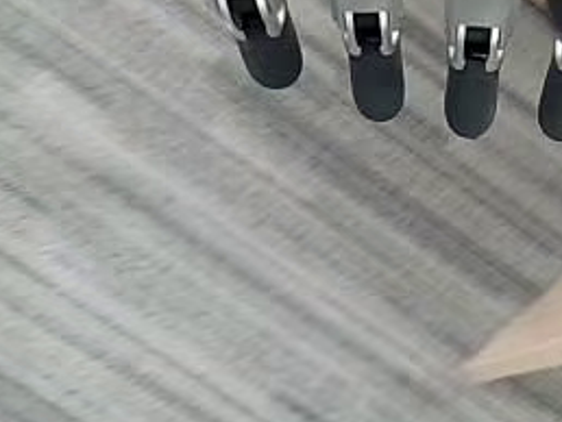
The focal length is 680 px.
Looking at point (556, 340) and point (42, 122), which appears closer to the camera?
point (556, 340)

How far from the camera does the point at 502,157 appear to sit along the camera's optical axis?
0.657 m

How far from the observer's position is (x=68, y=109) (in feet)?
2.124

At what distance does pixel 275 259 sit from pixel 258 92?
0.159 metres

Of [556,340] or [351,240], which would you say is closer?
[556,340]

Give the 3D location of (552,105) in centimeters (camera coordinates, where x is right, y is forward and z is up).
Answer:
(6.5, 15.8, 2.6)

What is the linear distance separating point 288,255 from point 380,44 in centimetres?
44.4

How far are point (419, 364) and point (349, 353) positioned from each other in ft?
0.210

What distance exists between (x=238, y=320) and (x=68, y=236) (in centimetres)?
15.2

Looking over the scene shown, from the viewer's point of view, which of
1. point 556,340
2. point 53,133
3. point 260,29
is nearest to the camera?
point 260,29

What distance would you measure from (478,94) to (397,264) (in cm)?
44.7

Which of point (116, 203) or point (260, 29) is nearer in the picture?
point (260, 29)

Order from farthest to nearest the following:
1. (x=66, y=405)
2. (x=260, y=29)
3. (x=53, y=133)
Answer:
(x=53, y=133) → (x=66, y=405) → (x=260, y=29)

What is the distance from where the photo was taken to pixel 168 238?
61.6 centimetres

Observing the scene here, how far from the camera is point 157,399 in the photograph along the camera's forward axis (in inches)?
22.60

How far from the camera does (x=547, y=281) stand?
62.0cm

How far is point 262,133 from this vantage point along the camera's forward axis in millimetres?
650

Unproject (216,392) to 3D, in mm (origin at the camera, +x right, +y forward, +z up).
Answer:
(-53, 577, -152)

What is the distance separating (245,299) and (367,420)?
150mm

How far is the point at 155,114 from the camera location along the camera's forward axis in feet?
2.133

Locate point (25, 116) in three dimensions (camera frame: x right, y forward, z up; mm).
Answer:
(-206, 643, 75)

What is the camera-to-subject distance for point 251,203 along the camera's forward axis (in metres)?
0.629

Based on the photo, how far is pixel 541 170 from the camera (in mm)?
655
